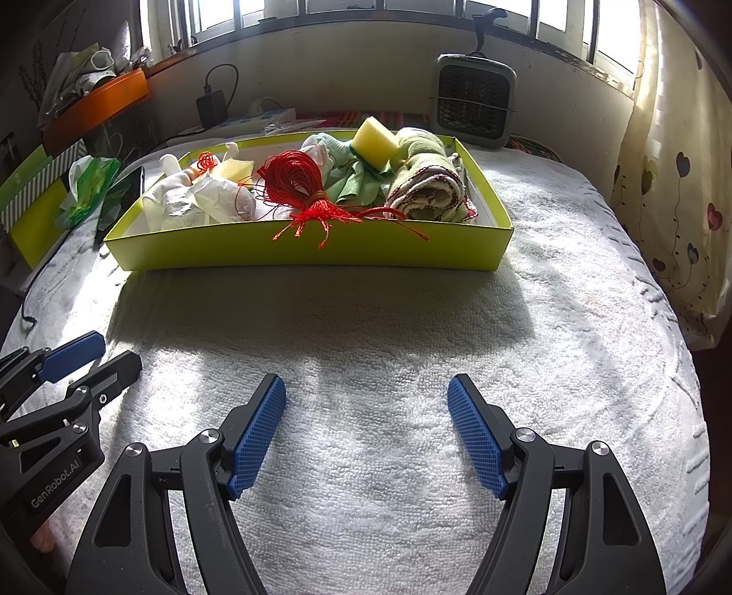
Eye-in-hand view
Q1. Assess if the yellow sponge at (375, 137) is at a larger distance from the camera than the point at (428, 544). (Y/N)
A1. Y

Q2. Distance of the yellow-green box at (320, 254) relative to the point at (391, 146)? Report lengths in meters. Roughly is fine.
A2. Just about 0.09 meters.

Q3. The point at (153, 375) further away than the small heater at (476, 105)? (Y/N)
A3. N

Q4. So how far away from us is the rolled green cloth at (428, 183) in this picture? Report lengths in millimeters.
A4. The camera is 138 millimeters from the rolled green cloth at (428, 183).

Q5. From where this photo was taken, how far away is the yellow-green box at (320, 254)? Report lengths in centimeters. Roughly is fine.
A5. 15 centimeters, roughly.

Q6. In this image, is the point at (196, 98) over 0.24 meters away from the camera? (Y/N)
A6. Y

